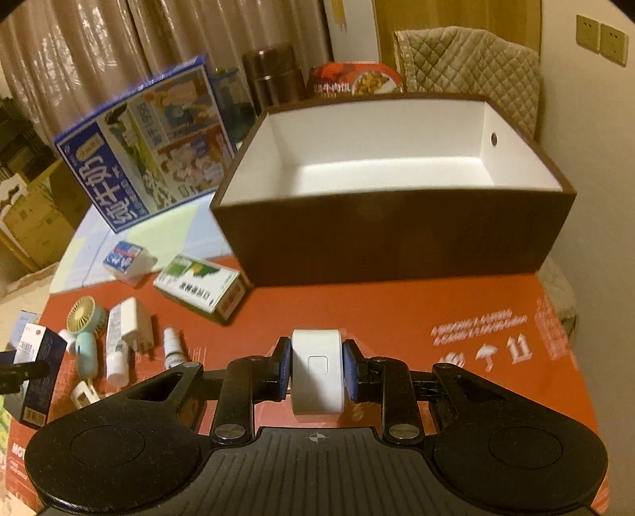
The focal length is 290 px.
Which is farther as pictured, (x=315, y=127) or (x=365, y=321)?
(x=315, y=127)

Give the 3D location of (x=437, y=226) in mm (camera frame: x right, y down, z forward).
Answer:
(105, -42, 239)

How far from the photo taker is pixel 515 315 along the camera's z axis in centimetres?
25.3

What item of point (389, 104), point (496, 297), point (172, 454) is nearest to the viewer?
point (172, 454)

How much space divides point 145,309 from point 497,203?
15.59 inches

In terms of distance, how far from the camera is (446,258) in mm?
272

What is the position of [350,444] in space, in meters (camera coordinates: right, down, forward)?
(0.007, 0.035, 0.054)

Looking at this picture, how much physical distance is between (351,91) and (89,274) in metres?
0.61

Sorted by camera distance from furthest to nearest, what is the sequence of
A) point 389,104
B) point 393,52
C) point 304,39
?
1. point 304,39
2. point 393,52
3. point 389,104

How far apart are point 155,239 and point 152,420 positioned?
0.45 m

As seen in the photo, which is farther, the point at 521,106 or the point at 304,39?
the point at 304,39

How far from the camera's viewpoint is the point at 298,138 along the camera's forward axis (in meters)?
0.43

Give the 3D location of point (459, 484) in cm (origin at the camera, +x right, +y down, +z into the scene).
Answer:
(2.6, 3.8, 4.0)

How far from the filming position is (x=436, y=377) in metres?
0.08

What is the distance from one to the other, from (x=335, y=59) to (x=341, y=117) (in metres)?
1.07

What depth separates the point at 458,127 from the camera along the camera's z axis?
1.247 feet

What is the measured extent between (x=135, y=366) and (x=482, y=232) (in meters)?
0.40

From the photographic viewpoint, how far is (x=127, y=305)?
304mm

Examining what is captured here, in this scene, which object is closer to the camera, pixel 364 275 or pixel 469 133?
pixel 364 275

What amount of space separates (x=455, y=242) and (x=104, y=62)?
1.77 meters

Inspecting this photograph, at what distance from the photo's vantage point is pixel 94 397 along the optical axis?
0.773 feet

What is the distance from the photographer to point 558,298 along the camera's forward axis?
1.845 feet

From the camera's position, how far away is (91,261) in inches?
17.28
